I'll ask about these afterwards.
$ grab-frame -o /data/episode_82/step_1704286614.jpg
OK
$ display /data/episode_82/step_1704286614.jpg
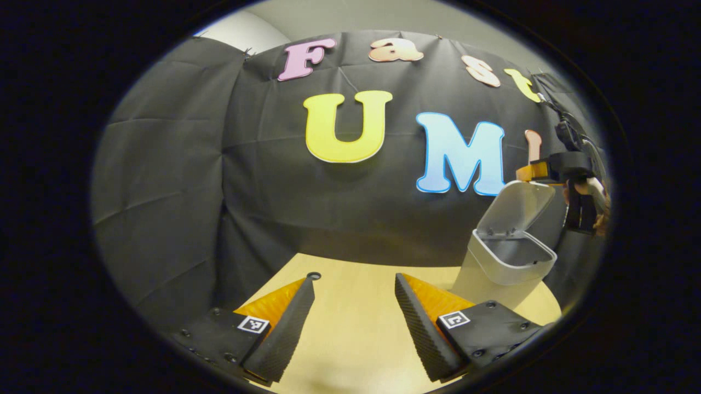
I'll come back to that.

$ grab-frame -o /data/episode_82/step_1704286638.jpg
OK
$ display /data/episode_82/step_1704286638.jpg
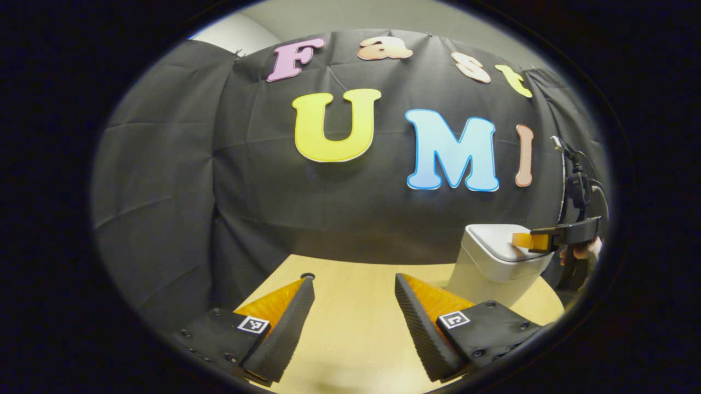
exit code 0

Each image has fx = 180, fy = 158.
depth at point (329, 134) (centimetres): 60
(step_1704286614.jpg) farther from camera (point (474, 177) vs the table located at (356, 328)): point (474, 177)
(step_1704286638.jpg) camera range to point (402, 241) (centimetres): 64
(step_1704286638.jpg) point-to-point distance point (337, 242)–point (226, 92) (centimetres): 108
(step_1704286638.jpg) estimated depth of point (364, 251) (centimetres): 67
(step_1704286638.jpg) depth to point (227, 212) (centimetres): 72
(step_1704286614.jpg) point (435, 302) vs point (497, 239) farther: point (497, 239)
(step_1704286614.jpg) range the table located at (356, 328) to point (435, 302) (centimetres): 43
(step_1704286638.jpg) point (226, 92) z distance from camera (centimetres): 60
